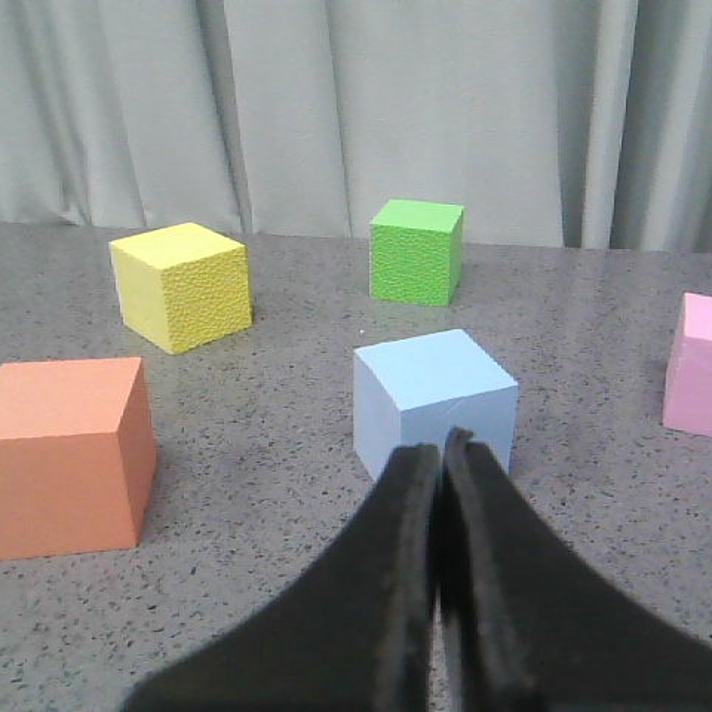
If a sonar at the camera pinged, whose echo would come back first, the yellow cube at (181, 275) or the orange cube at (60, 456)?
the orange cube
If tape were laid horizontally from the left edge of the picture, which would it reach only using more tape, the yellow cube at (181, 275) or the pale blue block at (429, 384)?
the pale blue block
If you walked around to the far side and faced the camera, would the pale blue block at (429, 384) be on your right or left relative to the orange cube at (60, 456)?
left
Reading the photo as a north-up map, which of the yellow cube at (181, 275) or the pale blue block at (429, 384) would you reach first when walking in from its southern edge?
the pale blue block
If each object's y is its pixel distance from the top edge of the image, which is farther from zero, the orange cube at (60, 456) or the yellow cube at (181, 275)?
the orange cube
